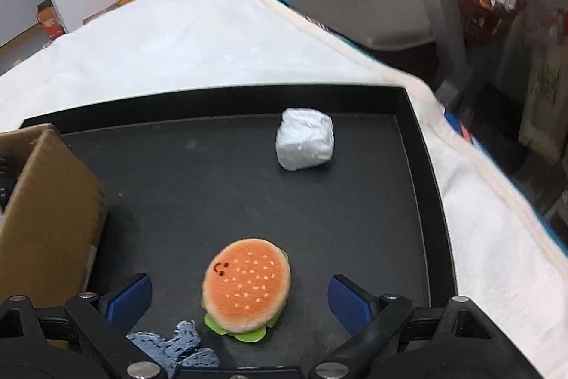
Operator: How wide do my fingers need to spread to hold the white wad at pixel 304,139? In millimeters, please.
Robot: Roughly 45 millimeters.
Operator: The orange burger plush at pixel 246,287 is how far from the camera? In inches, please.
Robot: Roughly 6.8 inches.
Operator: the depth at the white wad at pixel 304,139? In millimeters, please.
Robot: Roughly 233 millimeters.
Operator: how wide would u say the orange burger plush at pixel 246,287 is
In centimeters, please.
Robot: Roughly 5.0 centimeters.
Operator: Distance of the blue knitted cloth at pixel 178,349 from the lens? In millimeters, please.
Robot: Roughly 176 millimeters.
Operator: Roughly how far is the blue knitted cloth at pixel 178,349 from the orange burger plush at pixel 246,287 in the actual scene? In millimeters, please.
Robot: Roughly 59 millimeters.
